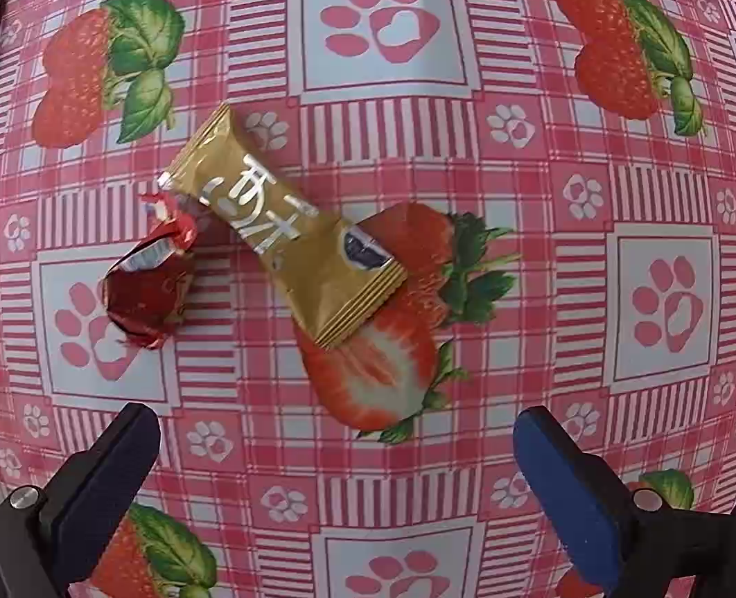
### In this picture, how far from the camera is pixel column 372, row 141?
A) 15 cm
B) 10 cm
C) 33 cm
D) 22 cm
A)

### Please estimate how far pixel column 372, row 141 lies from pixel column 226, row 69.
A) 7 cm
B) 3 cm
A)

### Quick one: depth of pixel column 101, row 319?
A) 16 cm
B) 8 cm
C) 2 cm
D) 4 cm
A)

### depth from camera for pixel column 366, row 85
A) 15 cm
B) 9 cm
A)

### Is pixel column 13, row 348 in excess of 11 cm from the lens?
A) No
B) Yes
B)

